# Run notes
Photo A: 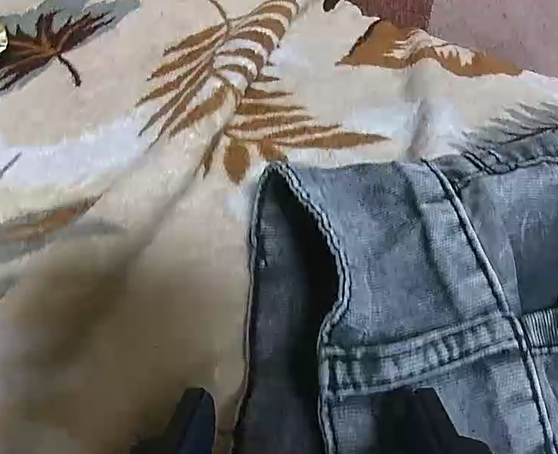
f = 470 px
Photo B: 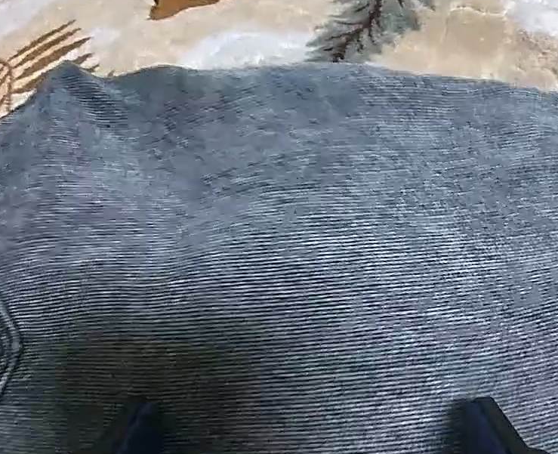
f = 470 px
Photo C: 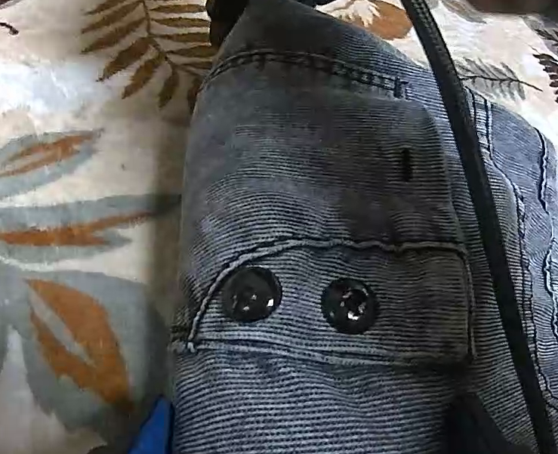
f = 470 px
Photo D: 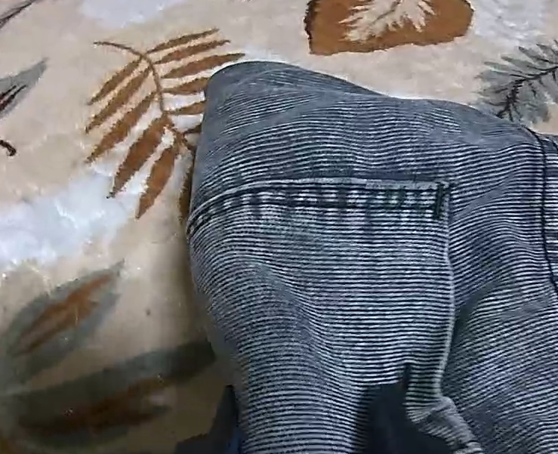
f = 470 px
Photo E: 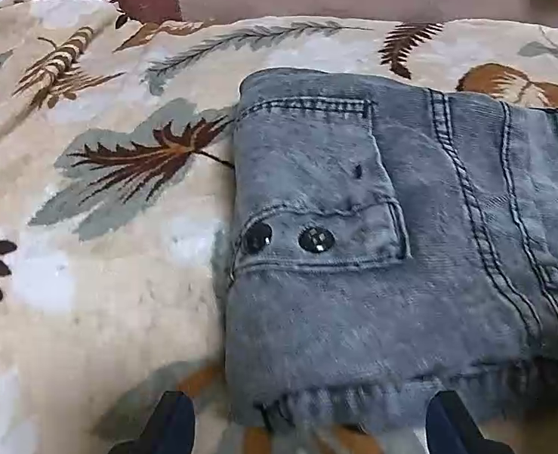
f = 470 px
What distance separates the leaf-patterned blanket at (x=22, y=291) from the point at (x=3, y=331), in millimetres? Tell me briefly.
Somewhere around 27 millimetres.
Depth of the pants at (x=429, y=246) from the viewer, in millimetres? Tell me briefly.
Somewhere near 187 millimetres.
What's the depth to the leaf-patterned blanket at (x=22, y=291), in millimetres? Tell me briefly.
242 millimetres, roughly.
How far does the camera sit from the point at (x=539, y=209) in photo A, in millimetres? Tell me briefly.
153 millimetres or so.
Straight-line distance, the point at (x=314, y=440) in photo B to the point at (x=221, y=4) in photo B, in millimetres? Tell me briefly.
roughly 237 millimetres
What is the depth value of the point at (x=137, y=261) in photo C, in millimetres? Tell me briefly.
Approximately 163 millimetres.
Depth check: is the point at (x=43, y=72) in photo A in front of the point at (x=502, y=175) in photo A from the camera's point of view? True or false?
false
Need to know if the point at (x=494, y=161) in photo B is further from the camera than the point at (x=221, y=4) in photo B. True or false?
false
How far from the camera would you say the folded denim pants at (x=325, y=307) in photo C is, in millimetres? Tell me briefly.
About 114 millimetres.
